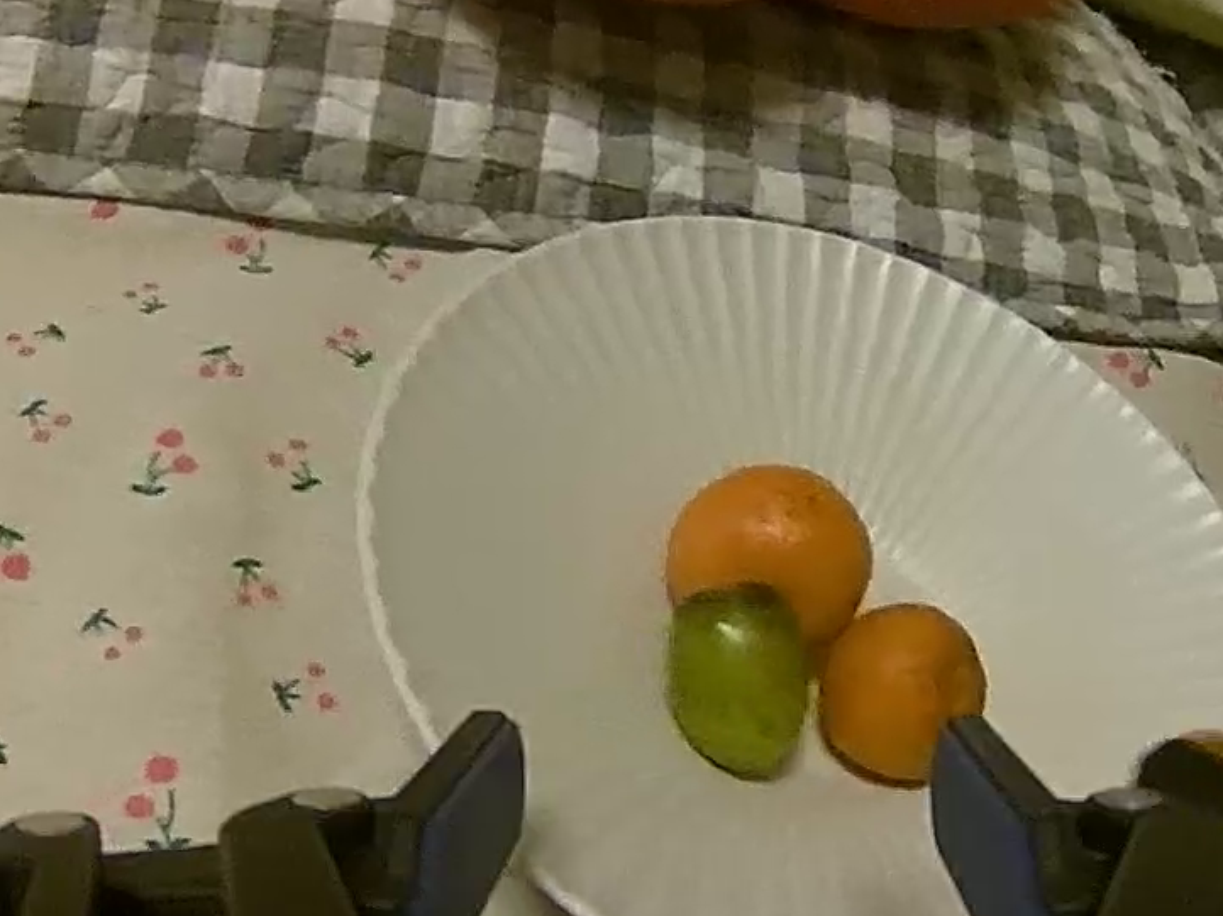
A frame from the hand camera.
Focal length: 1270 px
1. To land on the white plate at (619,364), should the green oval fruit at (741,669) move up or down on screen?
up
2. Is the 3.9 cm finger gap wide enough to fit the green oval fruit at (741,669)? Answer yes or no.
yes
